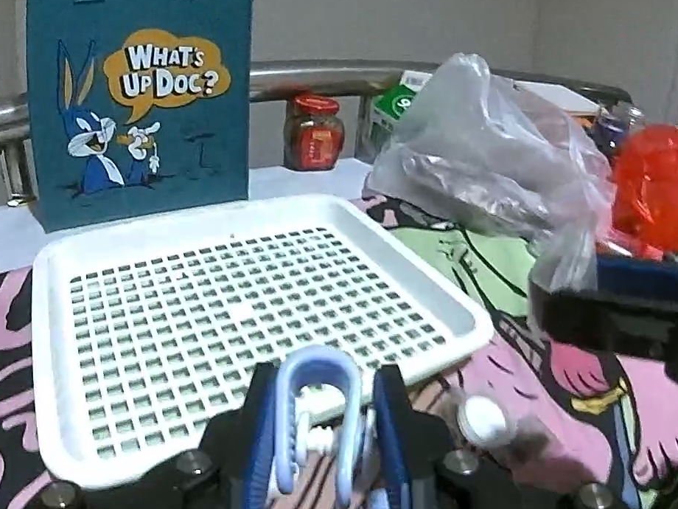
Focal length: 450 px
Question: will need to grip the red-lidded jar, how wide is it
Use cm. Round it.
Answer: about 9cm

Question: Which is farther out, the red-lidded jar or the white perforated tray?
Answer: the red-lidded jar

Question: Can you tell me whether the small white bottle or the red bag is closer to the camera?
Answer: the small white bottle

